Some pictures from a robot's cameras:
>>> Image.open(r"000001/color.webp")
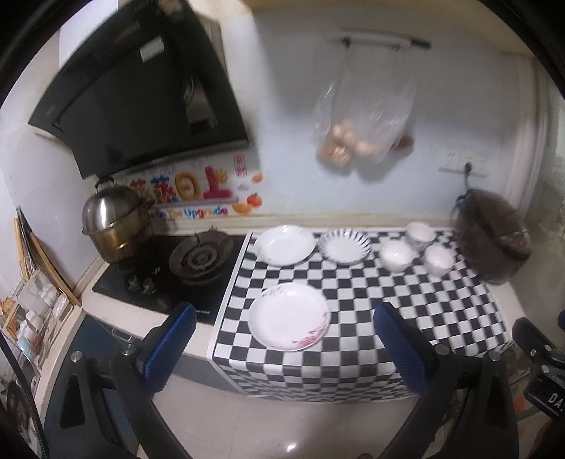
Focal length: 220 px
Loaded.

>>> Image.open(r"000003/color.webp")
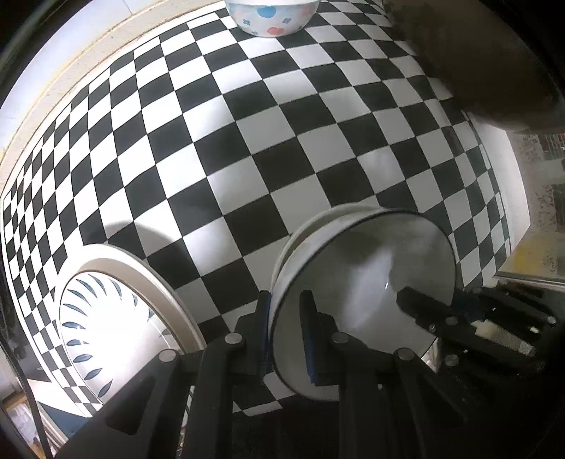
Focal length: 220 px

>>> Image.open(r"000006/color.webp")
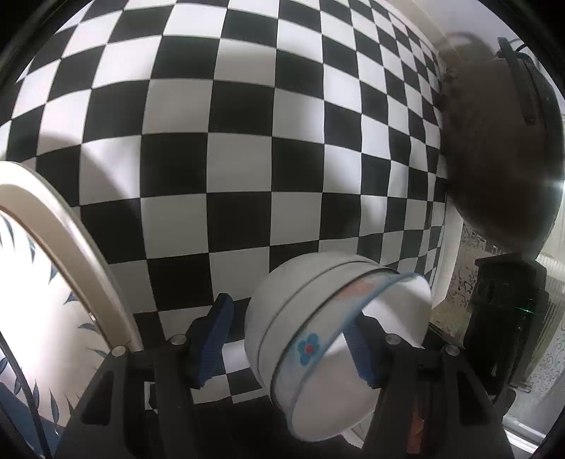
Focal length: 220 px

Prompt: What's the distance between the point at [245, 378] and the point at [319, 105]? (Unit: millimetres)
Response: 254 mm

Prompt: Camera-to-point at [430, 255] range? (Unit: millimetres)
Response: 291 mm

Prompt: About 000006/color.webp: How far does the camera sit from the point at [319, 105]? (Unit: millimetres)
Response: 144 mm

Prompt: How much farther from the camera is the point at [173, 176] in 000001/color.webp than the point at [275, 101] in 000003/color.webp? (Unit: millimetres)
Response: 610 mm

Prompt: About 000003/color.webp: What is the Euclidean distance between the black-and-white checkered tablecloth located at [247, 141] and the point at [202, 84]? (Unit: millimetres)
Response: 89 mm

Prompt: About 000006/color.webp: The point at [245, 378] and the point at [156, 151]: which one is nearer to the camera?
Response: the point at [156, 151]

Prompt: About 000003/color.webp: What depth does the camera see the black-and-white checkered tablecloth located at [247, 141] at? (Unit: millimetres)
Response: 173 mm

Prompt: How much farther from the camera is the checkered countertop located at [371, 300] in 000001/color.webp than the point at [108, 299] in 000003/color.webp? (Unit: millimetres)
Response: 375 mm

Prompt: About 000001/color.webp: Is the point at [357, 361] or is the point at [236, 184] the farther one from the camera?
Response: the point at [236, 184]

